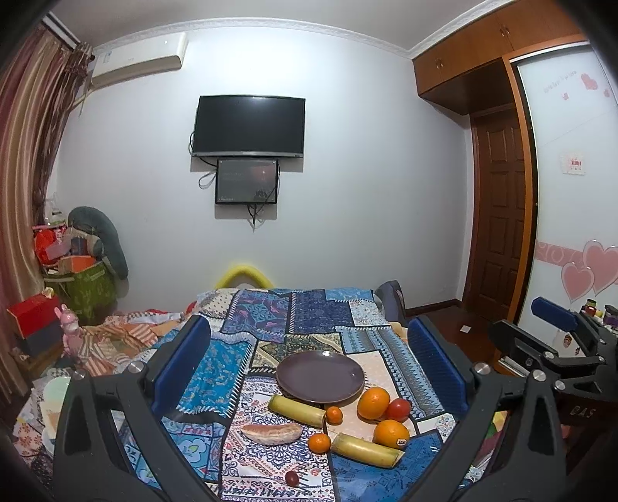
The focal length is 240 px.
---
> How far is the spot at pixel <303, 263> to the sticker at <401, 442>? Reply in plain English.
roughly 1427 mm
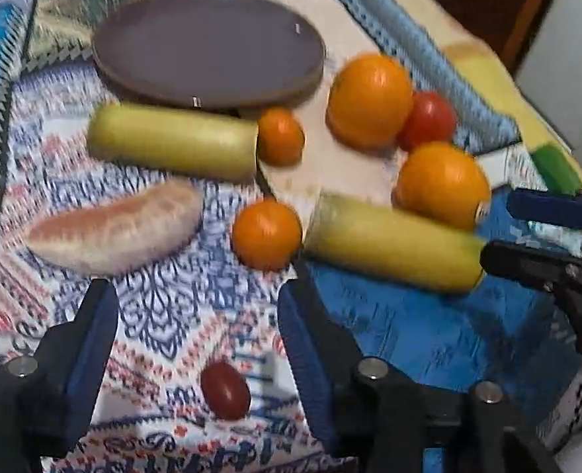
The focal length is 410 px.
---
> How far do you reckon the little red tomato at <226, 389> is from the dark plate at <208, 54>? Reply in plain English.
Estimated: 263 mm.
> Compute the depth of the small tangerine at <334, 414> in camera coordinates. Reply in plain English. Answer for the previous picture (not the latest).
I'd estimate 342 mm.
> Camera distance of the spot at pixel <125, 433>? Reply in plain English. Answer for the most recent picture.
That's 139 mm.
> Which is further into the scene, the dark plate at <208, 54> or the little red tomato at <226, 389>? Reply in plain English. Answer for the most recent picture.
The dark plate lies farther out.
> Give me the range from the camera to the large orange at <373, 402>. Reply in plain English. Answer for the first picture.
Roughly 347 mm from the viewpoint.
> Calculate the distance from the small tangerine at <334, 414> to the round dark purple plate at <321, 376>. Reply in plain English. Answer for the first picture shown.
It comes to 139 mm.
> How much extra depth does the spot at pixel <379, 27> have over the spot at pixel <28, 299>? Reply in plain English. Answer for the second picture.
The spot at pixel <379, 27> is farther by 214 mm.
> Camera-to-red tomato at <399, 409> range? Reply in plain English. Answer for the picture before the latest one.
Approximately 341 mm.
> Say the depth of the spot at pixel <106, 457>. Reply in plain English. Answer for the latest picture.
I'd say 140 mm.
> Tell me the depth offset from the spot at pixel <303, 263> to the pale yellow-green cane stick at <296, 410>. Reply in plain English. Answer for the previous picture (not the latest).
I'd say -1303 mm.
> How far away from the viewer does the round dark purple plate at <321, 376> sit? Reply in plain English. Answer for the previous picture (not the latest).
Approximately 479 mm.
